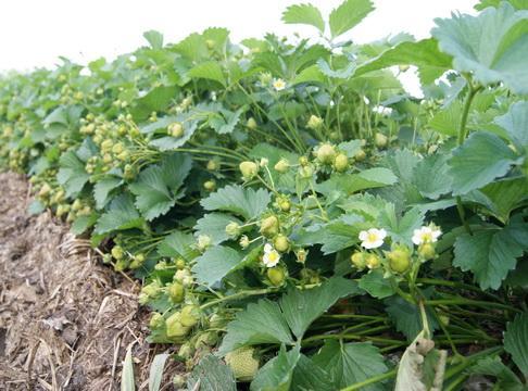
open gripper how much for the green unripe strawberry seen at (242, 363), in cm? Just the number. 2.9
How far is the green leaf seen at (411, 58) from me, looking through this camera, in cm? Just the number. 62.5
